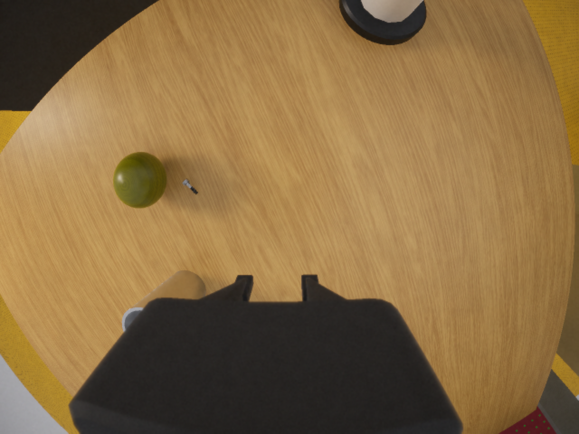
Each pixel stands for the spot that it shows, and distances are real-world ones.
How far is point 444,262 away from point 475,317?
0.120 m

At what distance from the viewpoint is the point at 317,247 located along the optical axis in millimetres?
283

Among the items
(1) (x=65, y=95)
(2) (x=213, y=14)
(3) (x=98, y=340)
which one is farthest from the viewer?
(3) (x=98, y=340)

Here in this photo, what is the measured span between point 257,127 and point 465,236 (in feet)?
0.862

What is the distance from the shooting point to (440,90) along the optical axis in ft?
0.769

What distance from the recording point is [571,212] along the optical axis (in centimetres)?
25.7

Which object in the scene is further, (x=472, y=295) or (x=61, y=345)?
(x=61, y=345)

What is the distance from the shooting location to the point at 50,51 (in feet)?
1.328

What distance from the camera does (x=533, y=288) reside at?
291 mm

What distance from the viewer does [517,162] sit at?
0.811 ft

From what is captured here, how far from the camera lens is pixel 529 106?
0.227m

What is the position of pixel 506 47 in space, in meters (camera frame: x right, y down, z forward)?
(0.264, -0.206, 0.211)

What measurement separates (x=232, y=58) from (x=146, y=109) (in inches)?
4.23

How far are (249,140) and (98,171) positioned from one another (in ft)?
0.634

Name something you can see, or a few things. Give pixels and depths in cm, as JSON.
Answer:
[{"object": "ball", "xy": [139, 180], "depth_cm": 21.8}, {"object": "bolt", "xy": [189, 185], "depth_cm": 26.6}]

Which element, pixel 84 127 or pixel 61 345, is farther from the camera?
pixel 61 345

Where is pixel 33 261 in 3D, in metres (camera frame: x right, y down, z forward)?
(-0.435, 0.076, 0.313)

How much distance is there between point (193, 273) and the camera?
29.5cm
